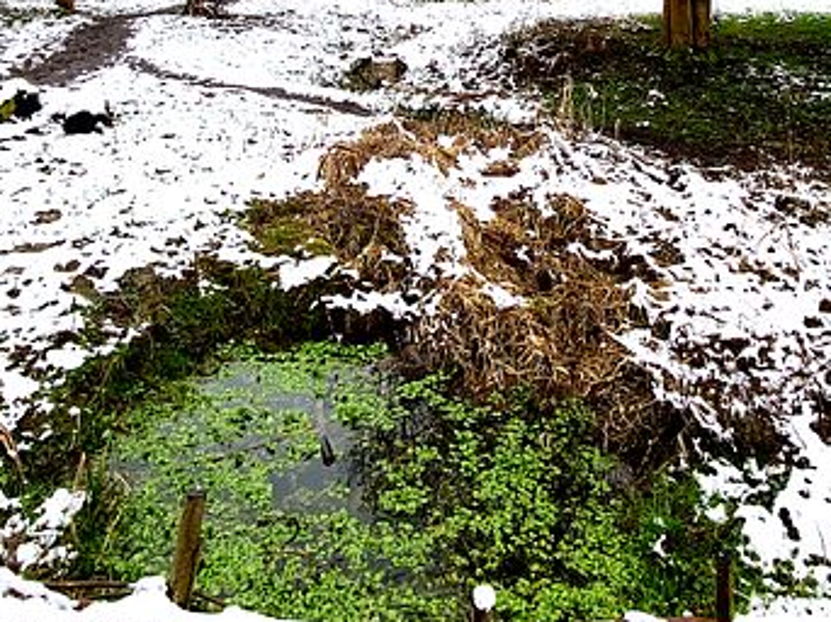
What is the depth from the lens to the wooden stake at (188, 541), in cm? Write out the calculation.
Edges: (197, 489), (179, 605)
Physical span across the line of sight ≈ 26.1 cm
Apparent span = sqrt((197 - 179)^2 + (605 - 489)^2) = 117 px
Focal length ≈ 810 px
Distance from the camera = focal length * physical span / apparent span = 810 * 26.1 / 117 = 180.7 cm
